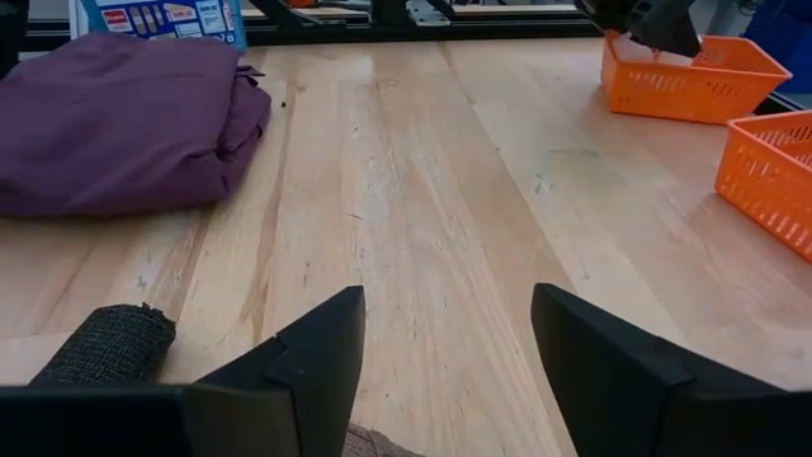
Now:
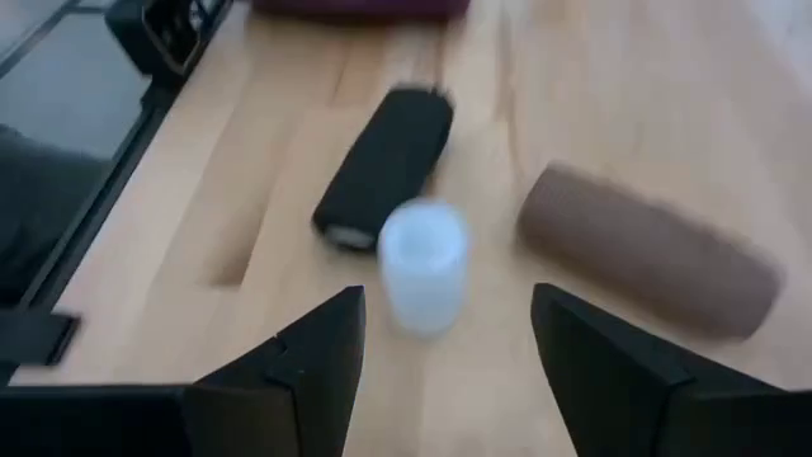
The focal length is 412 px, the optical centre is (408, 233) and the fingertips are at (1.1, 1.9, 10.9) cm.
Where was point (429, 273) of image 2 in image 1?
out of view
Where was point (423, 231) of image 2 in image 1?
out of view
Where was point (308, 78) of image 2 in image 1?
[19, 297]
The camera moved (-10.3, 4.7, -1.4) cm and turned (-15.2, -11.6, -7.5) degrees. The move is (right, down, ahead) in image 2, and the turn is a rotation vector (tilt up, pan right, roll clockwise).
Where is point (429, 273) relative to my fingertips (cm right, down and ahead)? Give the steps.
In image 1: out of view, so can't triangulate
Depth ≈ 14.8 cm
Right of the camera = (x - centre x) × depth / focal length = (429 - 408) × 14.8 / 412 = 0.8 cm
Down from the camera = (y - centre y) × depth / focal length = (273 - 233) × 14.8 / 412 = 1.4 cm
From the fingertips = (right, down, depth) - fingertips = (0.8, 1.4, 14.8) - (1.1, 1.9, 10.9) = (-0.3, -0.5, 3.9) cm
Between the fingers? no
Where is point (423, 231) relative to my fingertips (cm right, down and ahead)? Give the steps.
In image 1: out of view, so can't triangulate
Depth ≈ 15.2 cm
Right of the camera = (x - centre x) × depth / focal length = (423 - 408) × 15.2 / 412 = 0.6 cm
Down from the camera = (y - centre y) × depth / focal length = (231 - 233) × 15.2 / 412 = -0.1 cm
From the fingertips = (right, down, depth) - fingertips = (0.6, -0.1, 15.2) - (1.1, 1.9, 10.9) = (-0.5, -2.0, 4.3) cm
Between the fingers? no
